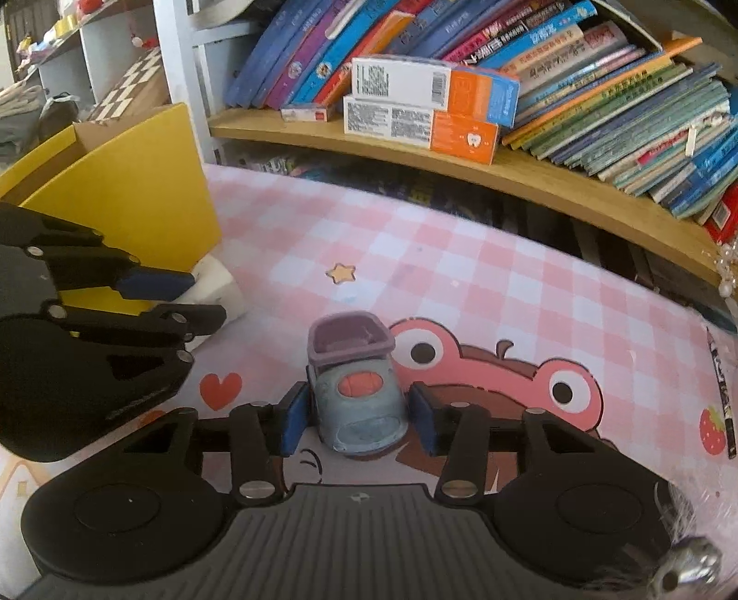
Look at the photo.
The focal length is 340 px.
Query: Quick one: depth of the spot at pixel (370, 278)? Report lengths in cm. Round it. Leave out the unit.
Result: 23
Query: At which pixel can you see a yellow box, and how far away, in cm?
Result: (139, 194), 18 centimeters
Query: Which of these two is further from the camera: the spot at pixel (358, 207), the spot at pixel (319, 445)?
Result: spot at pixel (358, 207)
